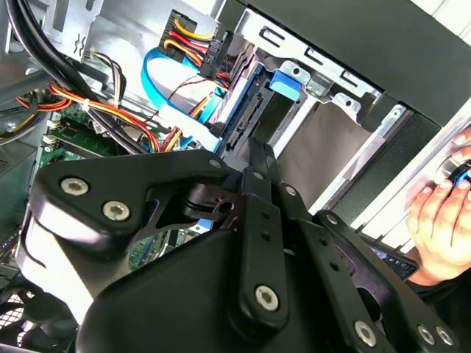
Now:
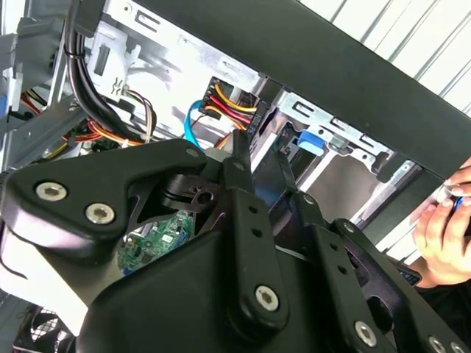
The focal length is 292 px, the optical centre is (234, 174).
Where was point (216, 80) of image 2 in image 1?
[177, 14]
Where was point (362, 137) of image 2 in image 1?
[343, 74]
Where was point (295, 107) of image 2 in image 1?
[262, 34]
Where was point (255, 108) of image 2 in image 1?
[213, 33]
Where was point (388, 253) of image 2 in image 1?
[383, 240]
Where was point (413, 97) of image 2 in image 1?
[402, 18]
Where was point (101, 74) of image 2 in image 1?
[61, 30]
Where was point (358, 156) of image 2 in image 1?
[341, 102]
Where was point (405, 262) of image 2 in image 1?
[401, 250]
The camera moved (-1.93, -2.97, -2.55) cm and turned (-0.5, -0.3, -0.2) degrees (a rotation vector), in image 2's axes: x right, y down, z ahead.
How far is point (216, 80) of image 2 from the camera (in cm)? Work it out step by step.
In image 1: (177, 14)
Lens distortion: small
Corrected for the turn = (177, 14) rotated by (0.5, 0.3, 0.2) degrees = (179, 11)
Shift in y = 11 - 80 = -69 px
Pixels from centre = 11 - 174 = -163 px
Depth = (focal length * move down - pixels from centre * move ahead) / shift = (292 * (-2.97) - (-163) * (-2.55)) / (-69) = (-867.24 - 415.65) / (-69) = -1282.89 / (-69) = 18.6 cm
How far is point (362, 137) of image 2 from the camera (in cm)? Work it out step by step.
In image 1: (343, 74)
Lens distortion: small
Corrected for the turn = (343, 74) rotated by (0.5, 0.3, 0.2) degrees = (345, 71)
Shift in y = 71 - 137 = -66 px
Pixels from centre = 71 - 174 = -103 px
Depth = (focal length * move down - pixels from centre * move ahead) / shift = (292 * (-2.97) - (-103) * (-2.55)) / (-66) = (-867.24 - 262.65) / (-66) = -1129.89 / (-66) = 17.1 cm
